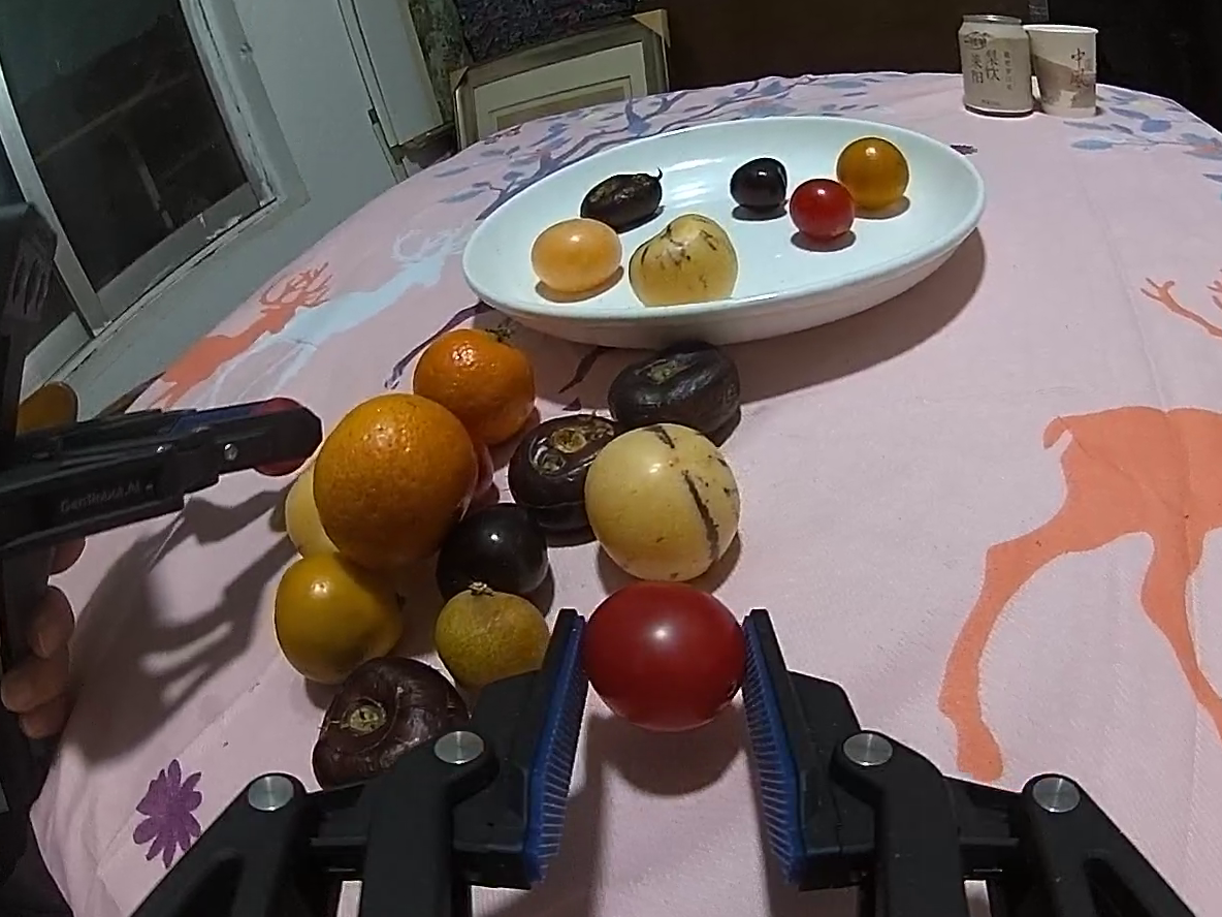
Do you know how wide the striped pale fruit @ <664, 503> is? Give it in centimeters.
around 3.7 cm
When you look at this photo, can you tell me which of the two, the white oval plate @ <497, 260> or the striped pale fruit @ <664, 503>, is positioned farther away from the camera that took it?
the white oval plate
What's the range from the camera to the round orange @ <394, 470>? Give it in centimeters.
around 13.9 cm
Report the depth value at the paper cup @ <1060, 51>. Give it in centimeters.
around 37.6 cm
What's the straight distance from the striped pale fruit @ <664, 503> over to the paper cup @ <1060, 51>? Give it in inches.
around 21.5 in
